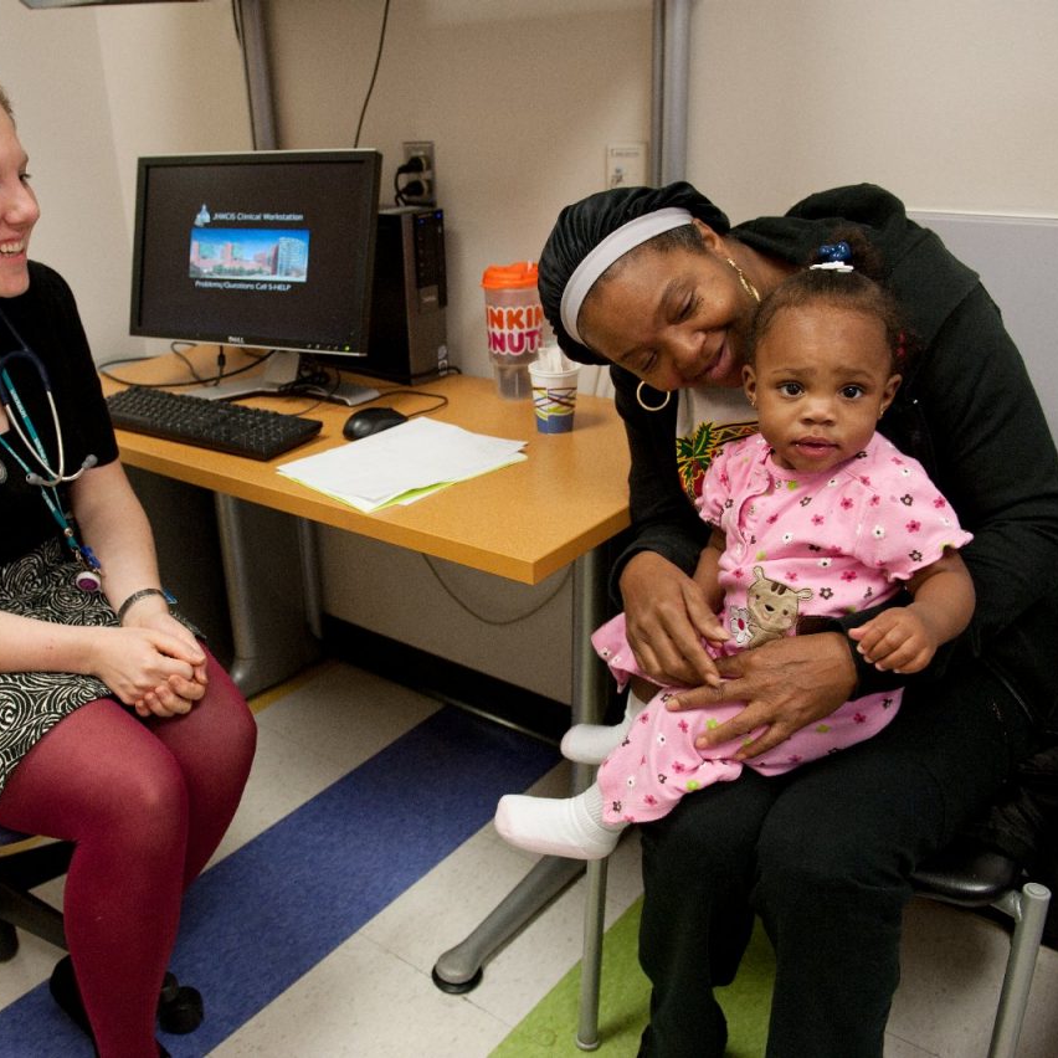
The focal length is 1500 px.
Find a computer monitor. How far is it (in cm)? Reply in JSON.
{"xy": [258, 260], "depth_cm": 242.4}
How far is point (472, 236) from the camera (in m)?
2.454
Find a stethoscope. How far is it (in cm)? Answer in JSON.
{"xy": [22, 425], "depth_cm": 193.7}
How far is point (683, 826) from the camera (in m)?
1.673
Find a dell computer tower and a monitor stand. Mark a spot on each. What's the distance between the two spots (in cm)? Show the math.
Dell computer tower: pixel (407, 296), depth ≈ 238.9 cm
Monitor stand: pixel (281, 379), depth ≈ 249.4 cm
Difference across the image ≈ 24.2 cm
Depth difference = 249.4 − 238.9 = 10.5 cm
Distance = √(difference across the image² + depth difference²) = √(24.2² + 10.5²) = 26.4 cm
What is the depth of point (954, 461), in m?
1.684
